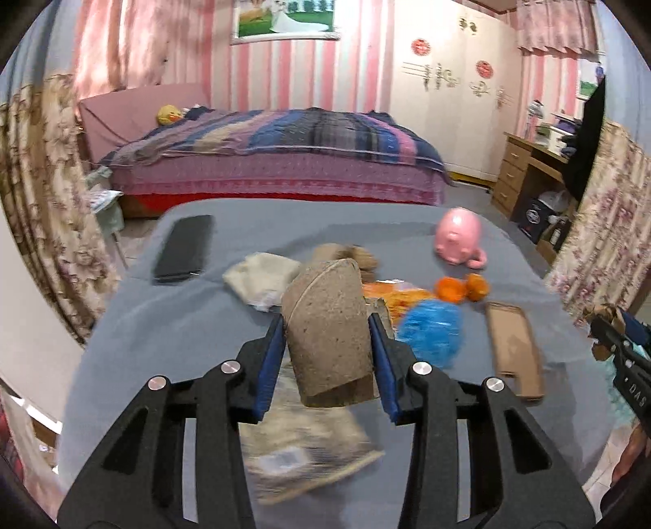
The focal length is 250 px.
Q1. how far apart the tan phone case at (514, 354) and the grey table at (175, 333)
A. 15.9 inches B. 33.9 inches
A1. A.

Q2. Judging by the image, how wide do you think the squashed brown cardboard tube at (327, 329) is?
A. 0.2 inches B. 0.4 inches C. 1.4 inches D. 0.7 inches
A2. C.

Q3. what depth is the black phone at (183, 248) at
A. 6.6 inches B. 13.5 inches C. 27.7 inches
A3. B.

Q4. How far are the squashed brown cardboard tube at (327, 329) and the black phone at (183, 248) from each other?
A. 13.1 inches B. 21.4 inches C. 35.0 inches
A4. A.

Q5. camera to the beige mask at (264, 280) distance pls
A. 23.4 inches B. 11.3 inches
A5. B.

